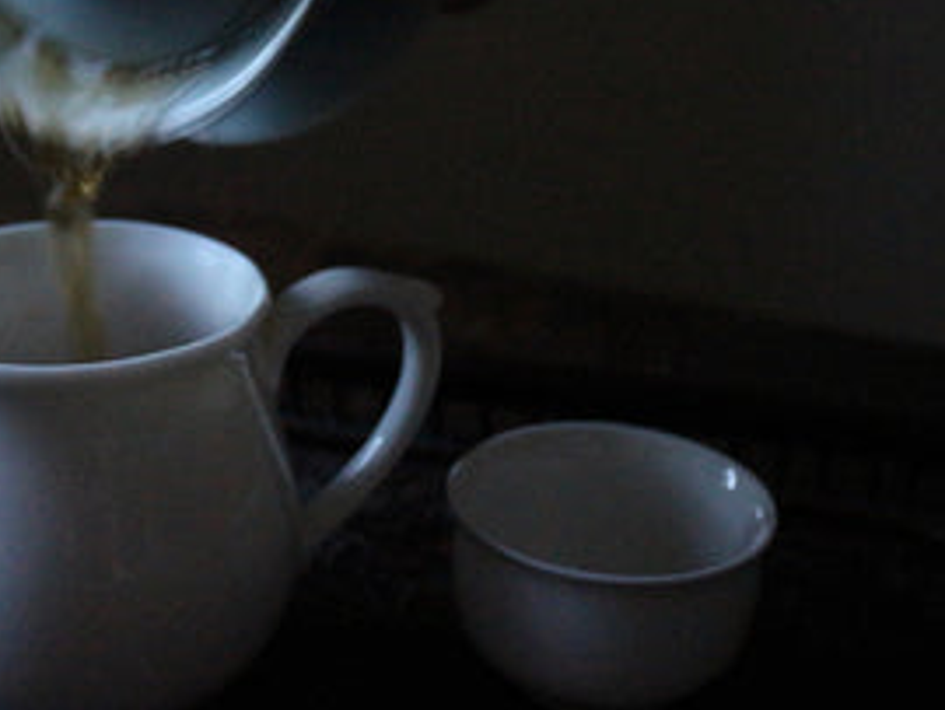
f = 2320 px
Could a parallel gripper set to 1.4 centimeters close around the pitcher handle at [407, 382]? No.
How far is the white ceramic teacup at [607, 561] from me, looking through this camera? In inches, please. Along the camera's viewing axis, the white ceramic teacup at [607, 561] is 18.7 inches out.
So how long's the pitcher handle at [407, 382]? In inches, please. Measured along its longest side, the pitcher handle at [407, 382] is about 2.0 inches.
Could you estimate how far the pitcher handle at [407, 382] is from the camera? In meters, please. The pitcher handle at [407, 382] appears at a camera distance of 0.442 meters.
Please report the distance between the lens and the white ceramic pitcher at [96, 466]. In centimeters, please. The white ceramic pitcher at [96, 466] has a depth from the camera of 39.5 centimeters.
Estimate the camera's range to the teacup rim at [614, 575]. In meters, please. The teacup rim at [614, 575] lies at roughly 0.436 meters from the camera.
